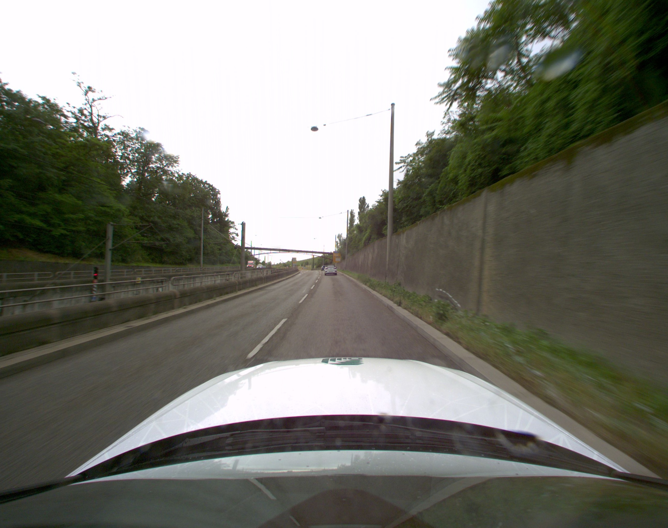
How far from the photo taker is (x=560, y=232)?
3.85m

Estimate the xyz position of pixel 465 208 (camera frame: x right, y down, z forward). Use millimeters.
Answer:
(3510, -1486, 6945)

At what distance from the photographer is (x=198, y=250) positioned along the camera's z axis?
157 feet

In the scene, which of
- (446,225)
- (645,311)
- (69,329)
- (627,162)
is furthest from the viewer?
(446,225)

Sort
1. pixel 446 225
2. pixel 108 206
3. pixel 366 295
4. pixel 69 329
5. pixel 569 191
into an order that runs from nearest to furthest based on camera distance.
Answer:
1. pixel 569 191
2. pixel 69 329
3. pixel 446 225
4. pixel 366 295
5. pixel 108 206

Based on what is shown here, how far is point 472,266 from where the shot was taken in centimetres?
628

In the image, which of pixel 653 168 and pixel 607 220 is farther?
pixel 607 220

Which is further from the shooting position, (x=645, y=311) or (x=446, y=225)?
(x=446, y=225)

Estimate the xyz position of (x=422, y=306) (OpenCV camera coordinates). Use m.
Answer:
(2.35, 1.23, 7.03)

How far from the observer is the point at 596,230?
3.32 metres

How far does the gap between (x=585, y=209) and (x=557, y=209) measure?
1.47 ft

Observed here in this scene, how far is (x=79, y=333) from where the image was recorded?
5.04 metres

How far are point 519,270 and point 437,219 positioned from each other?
447 cm

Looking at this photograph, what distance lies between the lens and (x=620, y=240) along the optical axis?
3021 mm

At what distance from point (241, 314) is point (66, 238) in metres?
26.1

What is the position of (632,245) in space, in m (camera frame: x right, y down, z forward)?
(3.40, -0.19, 2.89)

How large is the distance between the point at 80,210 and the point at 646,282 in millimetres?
36066

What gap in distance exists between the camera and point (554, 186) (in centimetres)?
406

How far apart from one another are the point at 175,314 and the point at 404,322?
6.60 m

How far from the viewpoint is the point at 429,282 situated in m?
8.93

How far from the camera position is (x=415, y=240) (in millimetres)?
11026

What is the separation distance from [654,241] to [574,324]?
4.40 feet

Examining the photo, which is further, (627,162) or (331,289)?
(331,289)
